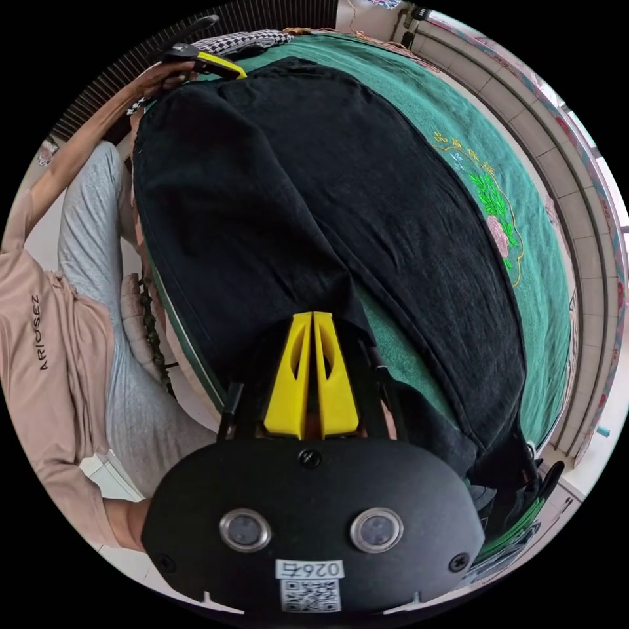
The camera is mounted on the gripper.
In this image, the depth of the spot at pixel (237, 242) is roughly 0.170m.
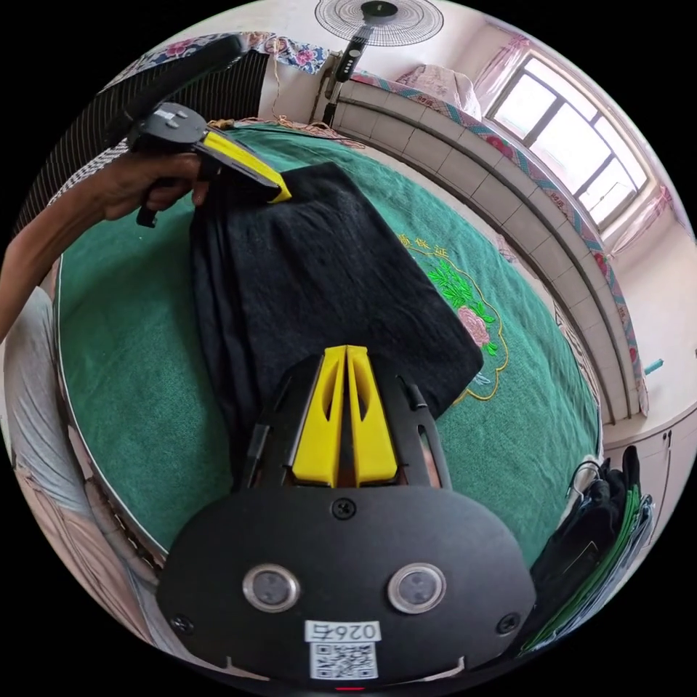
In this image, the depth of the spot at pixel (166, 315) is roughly 0.154m.
